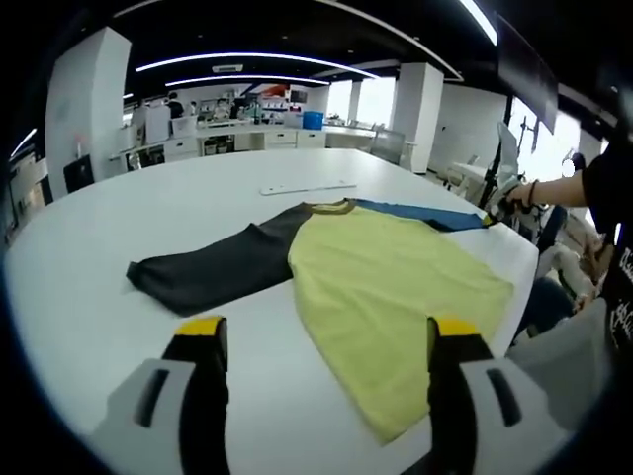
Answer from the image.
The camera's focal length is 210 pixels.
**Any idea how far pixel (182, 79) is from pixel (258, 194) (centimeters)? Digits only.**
662

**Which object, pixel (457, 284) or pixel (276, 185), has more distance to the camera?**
pixel (276, 185)

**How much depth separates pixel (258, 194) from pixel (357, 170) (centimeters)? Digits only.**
29

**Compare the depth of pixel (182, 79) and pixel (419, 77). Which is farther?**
pixel (182, 79)

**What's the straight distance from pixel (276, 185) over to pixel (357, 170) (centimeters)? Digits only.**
37

